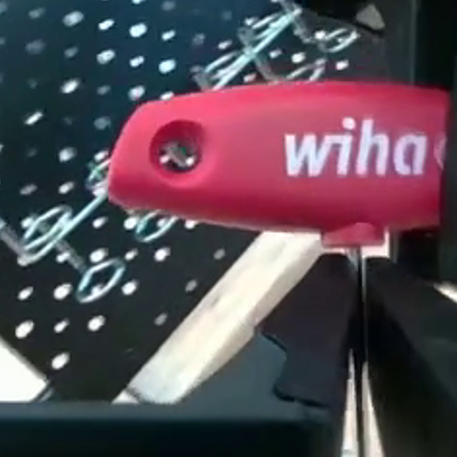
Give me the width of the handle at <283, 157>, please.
0.025 metres.
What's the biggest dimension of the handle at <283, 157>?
0.055 metres.
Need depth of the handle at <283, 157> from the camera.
0.103 metres.
